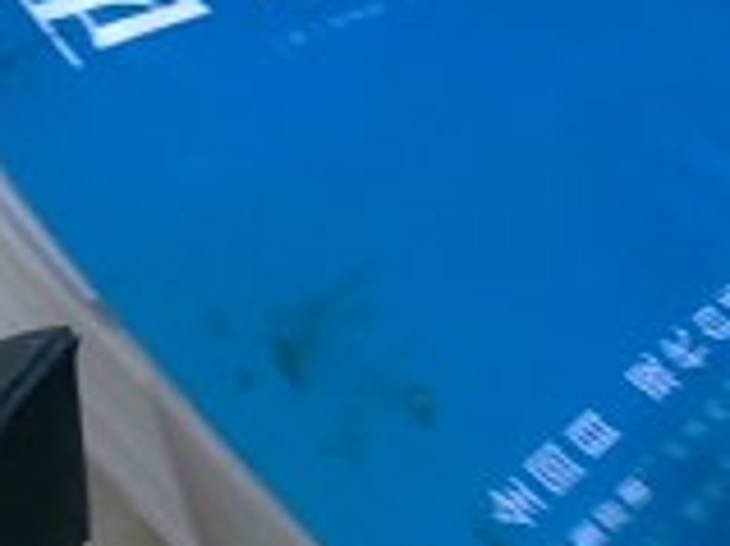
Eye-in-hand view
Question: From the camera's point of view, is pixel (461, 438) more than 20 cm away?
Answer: No.

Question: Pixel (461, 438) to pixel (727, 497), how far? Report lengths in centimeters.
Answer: About 3.0 cm, straight-line.

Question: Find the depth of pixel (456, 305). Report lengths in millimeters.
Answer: Roughly 118 mm from the viewpoint.

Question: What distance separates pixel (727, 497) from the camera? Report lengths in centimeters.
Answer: Depth: 10.6 cm.

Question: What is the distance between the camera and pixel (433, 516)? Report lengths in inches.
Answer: Estimated at 3.7 in.

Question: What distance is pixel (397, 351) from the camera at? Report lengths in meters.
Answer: 0.109 m, roughly.

